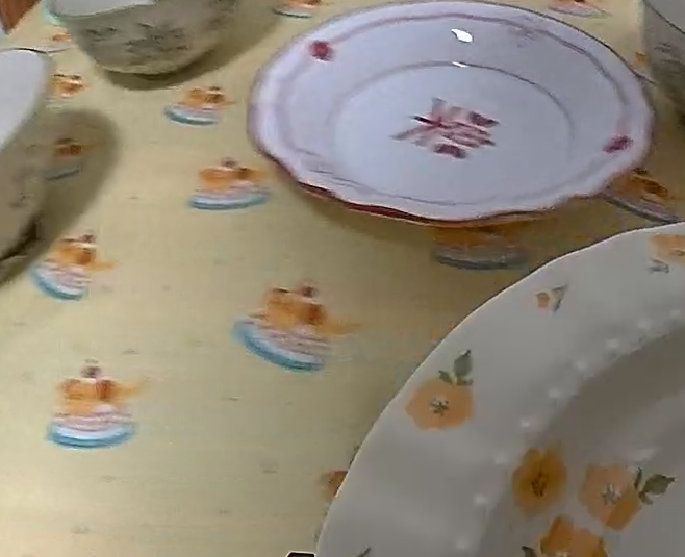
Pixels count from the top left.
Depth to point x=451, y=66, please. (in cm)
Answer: 32.8 cm, roughly.
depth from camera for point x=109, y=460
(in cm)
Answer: Close to 21.3 cm.
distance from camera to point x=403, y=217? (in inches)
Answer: Roughly 8.8 in from the viewpoint.
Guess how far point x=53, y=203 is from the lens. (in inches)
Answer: Somewhere near 12.1 in.
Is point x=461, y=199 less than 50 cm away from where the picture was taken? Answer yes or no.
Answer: Yes
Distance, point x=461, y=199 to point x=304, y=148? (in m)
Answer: Roughly 0.069 m in a straight line.
